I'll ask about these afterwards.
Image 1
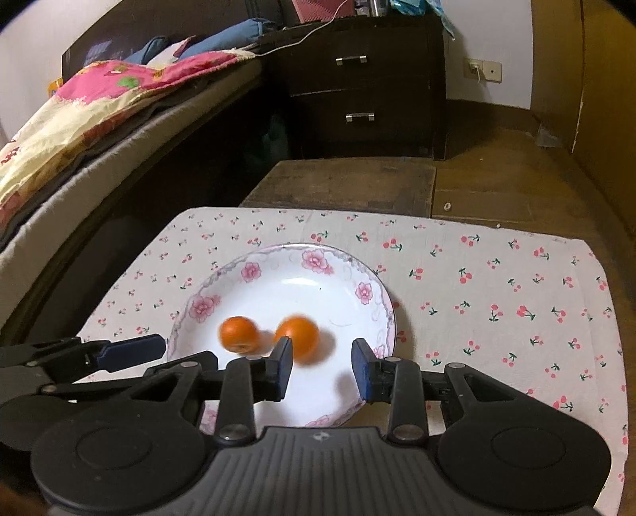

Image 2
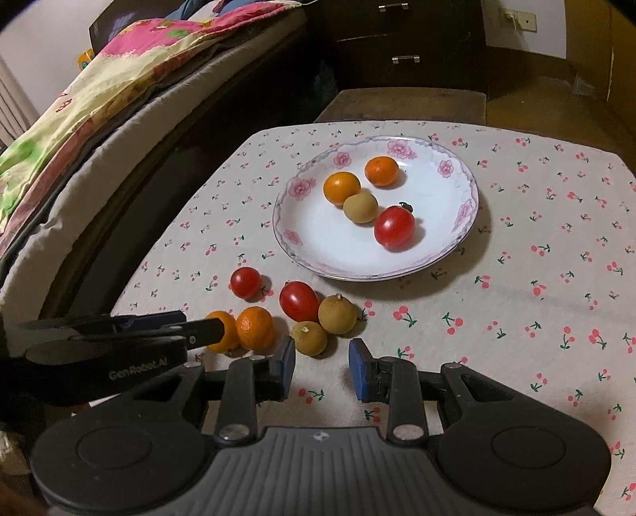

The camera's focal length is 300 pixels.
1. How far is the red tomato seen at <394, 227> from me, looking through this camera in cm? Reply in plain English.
It's roughly 22.8 centimeters from the lens.
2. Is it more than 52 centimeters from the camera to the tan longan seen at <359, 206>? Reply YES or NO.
NO
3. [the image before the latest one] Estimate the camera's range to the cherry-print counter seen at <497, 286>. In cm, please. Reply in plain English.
Around 24.0 centimeters.
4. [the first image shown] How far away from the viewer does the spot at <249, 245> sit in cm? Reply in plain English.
That's 35.0 centimeters.
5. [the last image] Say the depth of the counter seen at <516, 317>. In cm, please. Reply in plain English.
Somewhere near 18.5 centimeters.
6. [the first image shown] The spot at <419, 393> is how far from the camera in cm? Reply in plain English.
7.4 centimeters from the camera.
